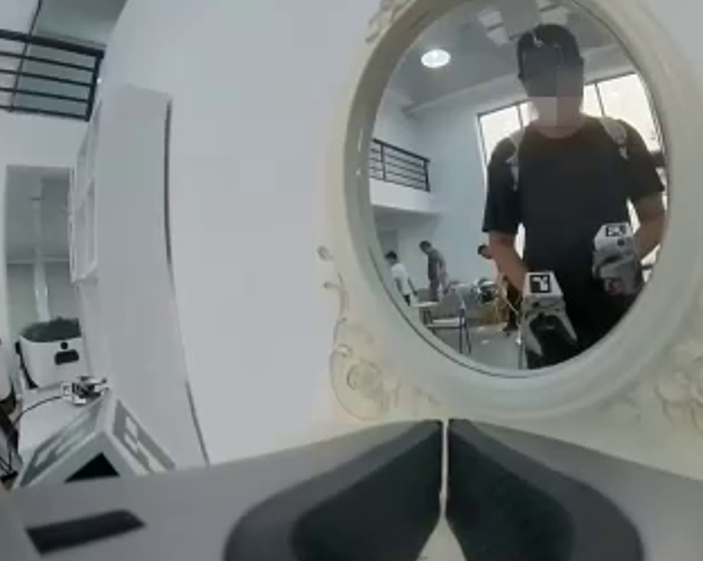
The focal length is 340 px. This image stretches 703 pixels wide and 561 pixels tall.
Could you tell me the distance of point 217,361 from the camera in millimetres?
1005

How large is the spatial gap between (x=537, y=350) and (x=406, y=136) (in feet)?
1.26

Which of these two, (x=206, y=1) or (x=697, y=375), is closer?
(x=697, y=375)

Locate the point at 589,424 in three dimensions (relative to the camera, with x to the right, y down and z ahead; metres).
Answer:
(0.273, 0.183, 0.327)

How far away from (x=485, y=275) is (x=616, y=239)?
18.4 centimetres

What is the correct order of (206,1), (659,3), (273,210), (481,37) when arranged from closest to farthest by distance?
(659,3) < (481,37) < (273,210) < (206,1)

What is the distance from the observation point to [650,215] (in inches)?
10.83

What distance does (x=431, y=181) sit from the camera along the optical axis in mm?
494

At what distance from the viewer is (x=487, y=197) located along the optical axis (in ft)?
1.43

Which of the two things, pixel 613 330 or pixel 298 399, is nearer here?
pixel 613 330

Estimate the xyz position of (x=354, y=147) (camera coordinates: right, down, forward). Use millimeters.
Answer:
(-1, -219, 549)

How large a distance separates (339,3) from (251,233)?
508 millimetres

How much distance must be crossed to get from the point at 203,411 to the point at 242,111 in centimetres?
95.1

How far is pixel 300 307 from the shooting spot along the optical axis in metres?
0.67

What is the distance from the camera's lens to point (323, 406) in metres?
0.66

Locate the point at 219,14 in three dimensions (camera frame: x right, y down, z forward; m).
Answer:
(-0.482, -0.837, 0.953)

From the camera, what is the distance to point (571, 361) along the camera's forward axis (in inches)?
13.99

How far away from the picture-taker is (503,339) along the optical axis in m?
0.43

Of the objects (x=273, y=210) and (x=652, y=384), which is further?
(x=273, y=210)

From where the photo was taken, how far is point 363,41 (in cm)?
49.8

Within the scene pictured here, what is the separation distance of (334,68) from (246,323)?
23.11 inches

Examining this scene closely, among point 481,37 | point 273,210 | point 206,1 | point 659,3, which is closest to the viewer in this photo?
point 659,3

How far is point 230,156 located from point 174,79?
0.74 m
